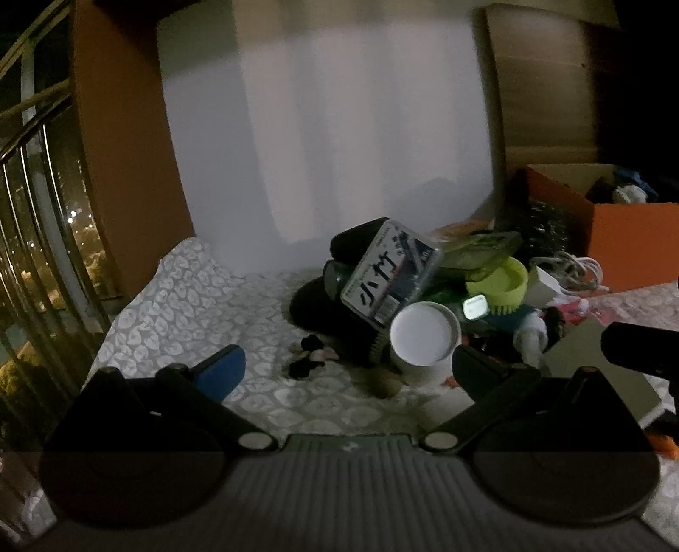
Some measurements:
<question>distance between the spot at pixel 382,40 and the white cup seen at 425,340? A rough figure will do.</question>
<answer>The segment joining the spot at pixel 382,40 and the white cup seen at 425,340 has a length of 39 centimetres.</answer>
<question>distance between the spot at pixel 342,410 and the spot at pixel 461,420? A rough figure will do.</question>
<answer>The segment joining the spot at pixel 342,410 and the spot at pixel 461,420 has a length of 17 centimetres.</answer>
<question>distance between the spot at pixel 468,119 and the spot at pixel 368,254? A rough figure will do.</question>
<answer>The segment joining the spot at pixel 468,119 and the spot at pixel 368,254 has a length of 29 centimetres.</answer>
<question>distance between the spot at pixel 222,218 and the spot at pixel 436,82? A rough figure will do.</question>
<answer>The segment joining the spot at pixel 222,218 and the spot at pixel 436,82 has a length of 37 centimetres.</answer>
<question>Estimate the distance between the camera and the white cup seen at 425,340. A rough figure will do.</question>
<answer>In this image, the depth of the white cup seen at 425,340 is roughly 23 centimetres.</answer>
